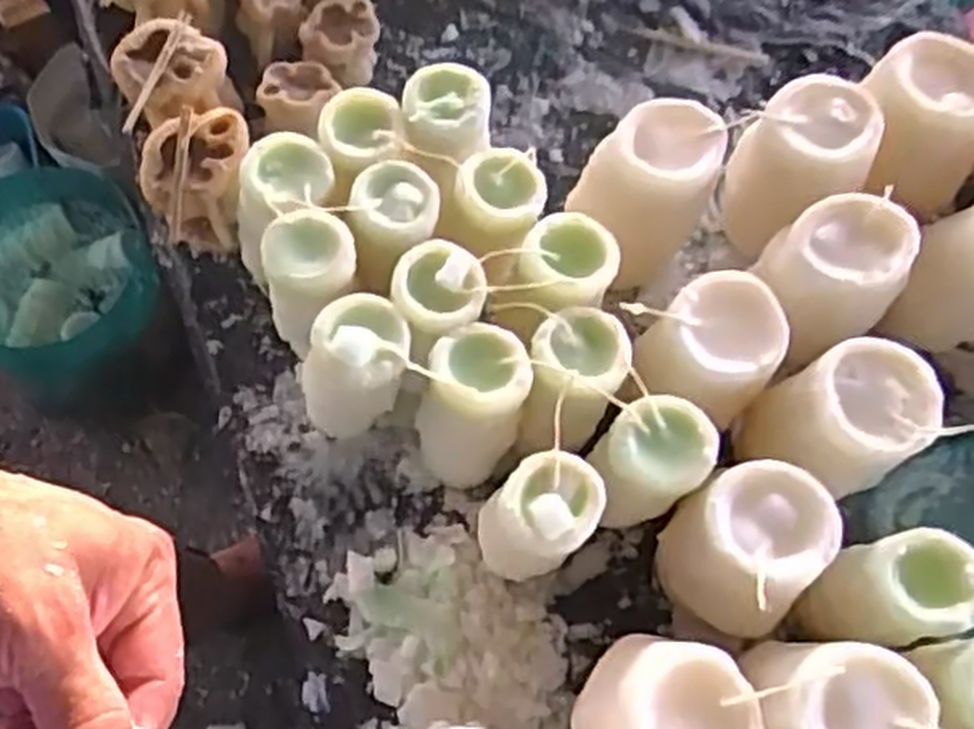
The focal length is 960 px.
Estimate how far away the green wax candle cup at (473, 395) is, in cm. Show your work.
Endpoints: (488, 323), (451, 487)
True size ≈ 9.4 cm
Size in the image = sqrt((488 - 451)^2 + (487 - 323)^2) = 168 px
Depth = focal length * true size / size in the image = 960 * 9.4 / 168 = 53.7 cm
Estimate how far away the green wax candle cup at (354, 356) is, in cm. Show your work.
Endpoints: (354, 293), (354, 436)
True size ≈ 8.1 cm
Size in the image = 436 - 293 = 143 px
Depth = focal length * true size / size in the image = 960 * 8.1 / 143 = 54.4 cm
